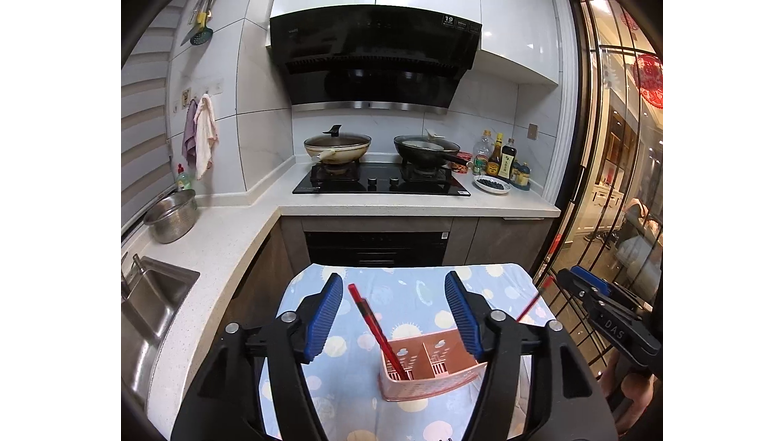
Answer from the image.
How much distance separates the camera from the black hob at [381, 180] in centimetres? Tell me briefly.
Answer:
Its depth is about 93.2 cm.
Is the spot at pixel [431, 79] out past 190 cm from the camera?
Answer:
Nope
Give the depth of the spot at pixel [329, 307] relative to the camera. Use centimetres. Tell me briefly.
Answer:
Depth: 9.3 cm.
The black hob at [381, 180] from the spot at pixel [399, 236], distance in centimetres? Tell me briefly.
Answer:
28.0 cm
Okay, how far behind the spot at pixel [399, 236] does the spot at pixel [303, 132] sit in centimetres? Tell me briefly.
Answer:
My estimate is 27.0 cm.
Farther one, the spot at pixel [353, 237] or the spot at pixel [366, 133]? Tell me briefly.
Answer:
Looks like the spot at pixel [366, 133].
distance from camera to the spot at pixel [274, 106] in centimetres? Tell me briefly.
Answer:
Roughly 78.3 cm from the viewpoint.
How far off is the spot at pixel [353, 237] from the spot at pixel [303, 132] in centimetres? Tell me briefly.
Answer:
Best guess: 76.2 cm.
